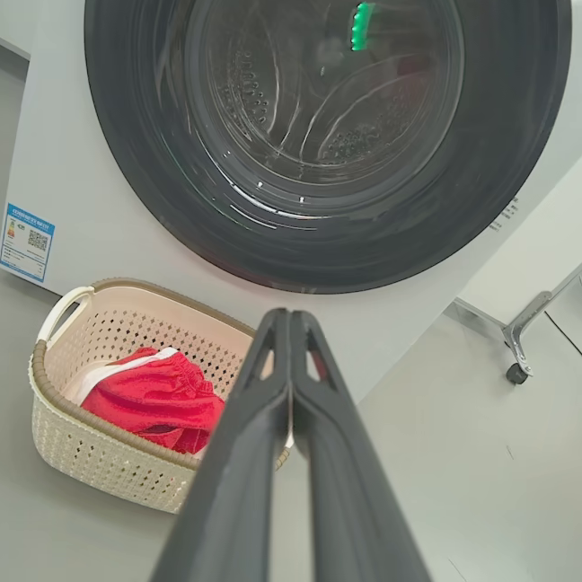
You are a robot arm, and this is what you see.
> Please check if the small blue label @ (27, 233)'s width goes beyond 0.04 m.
Yes.
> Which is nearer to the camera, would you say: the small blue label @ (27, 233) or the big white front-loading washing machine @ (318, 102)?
The big white front-loading washing machine.
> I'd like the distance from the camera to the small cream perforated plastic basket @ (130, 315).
0.555 m.
